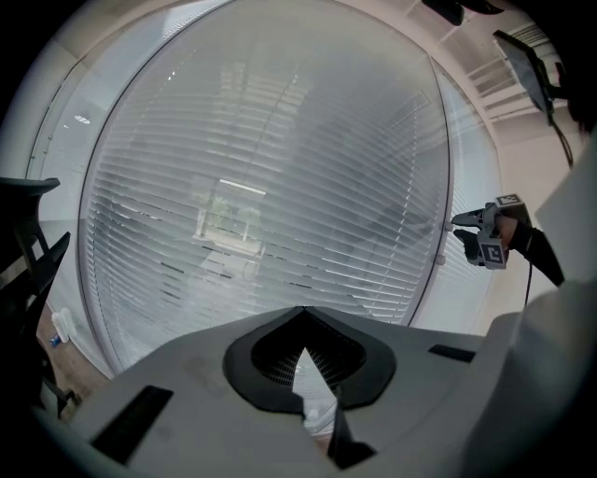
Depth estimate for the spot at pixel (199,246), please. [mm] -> about 219 millimeters
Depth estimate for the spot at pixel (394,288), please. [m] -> about 0.32 meters
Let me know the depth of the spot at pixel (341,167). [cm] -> about 26 centimeters
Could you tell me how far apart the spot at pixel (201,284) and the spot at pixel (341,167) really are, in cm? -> about 35 centimeters
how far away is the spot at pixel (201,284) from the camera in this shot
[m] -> about 0.22 meters
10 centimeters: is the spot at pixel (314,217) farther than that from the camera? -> yep
